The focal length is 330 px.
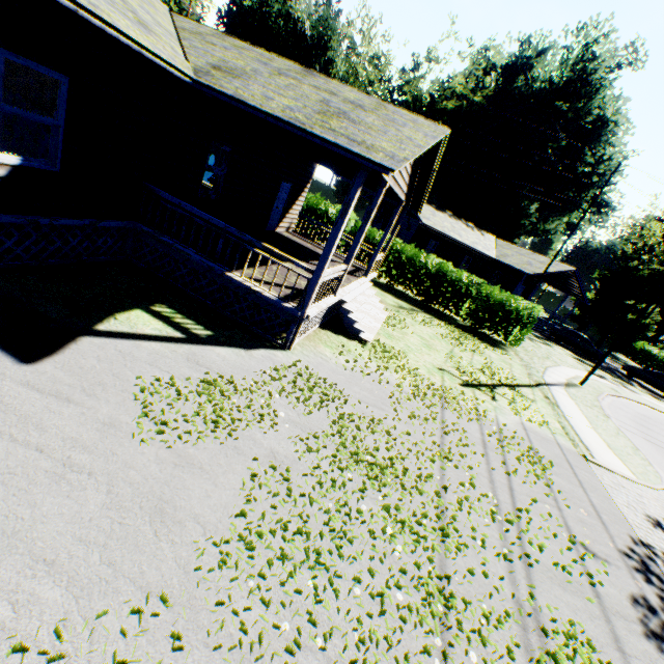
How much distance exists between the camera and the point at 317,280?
735 cm

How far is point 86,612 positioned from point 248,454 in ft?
7.58

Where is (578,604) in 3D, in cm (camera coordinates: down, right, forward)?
(408, 369, 497)

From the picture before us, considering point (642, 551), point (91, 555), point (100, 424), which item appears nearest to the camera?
point (91, 555)

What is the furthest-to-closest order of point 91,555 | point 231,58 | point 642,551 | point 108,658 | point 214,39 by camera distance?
point 214,39, point 231,58, point 642,551, point 91,555, point 108,658

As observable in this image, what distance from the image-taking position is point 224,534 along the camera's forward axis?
373cm

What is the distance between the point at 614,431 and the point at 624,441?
0.77m

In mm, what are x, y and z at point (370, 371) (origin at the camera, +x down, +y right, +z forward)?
(1073, 1046, 8922)

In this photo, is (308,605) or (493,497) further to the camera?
(493,497)

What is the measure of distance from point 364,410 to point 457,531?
9.04 ft

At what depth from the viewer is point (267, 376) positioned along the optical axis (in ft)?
22.3

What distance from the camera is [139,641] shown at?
2.72 m

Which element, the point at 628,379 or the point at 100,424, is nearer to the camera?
the point at 100,424

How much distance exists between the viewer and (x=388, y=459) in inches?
239

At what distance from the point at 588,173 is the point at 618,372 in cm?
3601

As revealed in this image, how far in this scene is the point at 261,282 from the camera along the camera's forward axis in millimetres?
7836

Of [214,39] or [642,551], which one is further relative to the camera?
[214,39]

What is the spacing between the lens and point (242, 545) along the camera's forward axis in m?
3.71

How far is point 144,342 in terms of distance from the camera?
6.09 metres

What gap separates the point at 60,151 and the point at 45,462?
5.69 m

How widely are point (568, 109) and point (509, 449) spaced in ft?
156

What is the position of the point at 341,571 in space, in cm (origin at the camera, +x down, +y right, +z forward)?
(282, 12, 392)

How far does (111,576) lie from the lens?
3.01 m
